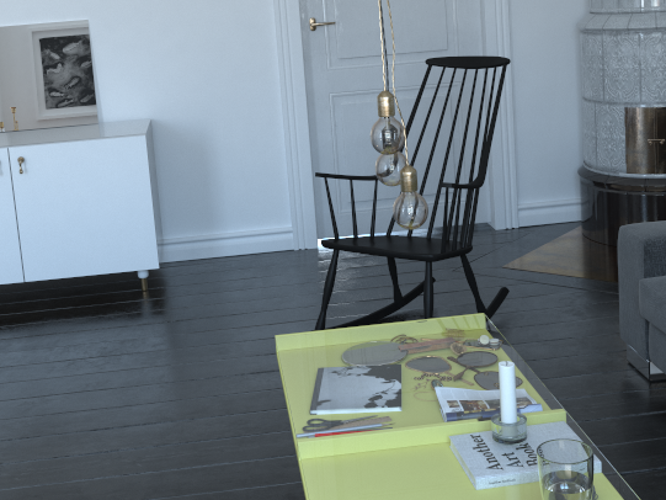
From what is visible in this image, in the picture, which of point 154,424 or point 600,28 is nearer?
point 154,424

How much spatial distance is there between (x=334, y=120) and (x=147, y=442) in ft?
8.11

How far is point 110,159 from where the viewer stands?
4765 mm

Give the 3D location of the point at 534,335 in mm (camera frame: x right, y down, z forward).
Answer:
(749, 313, 4088)

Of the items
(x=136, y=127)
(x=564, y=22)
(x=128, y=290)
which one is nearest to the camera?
(x=128, y=290)

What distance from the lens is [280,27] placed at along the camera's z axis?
523 centimetres

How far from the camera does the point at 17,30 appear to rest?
16.7ft

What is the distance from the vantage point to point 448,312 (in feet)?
14.5

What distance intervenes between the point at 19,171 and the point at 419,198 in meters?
2.95

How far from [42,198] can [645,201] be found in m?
2.73

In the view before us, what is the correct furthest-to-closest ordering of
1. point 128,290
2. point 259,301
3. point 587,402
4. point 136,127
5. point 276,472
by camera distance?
point 136,127
point 128,290
point 259,301
point 587,402
point 276,472

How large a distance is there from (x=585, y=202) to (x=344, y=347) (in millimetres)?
4919

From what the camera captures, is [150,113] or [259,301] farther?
[150,113]

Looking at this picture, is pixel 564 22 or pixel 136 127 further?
pixel 136 127

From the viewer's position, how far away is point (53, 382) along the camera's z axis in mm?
3970

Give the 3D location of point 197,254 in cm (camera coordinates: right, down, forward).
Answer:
(-68, 2, 547)

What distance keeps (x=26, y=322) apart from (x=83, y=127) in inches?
153

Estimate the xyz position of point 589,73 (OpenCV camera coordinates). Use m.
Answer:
(1.21, -0.84, 5.11)

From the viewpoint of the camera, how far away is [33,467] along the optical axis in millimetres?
3300

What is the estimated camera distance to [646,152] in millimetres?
4972

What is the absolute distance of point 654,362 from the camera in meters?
3.49

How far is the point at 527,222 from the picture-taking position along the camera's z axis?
5.64 meters

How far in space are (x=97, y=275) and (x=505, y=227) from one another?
2077 mm
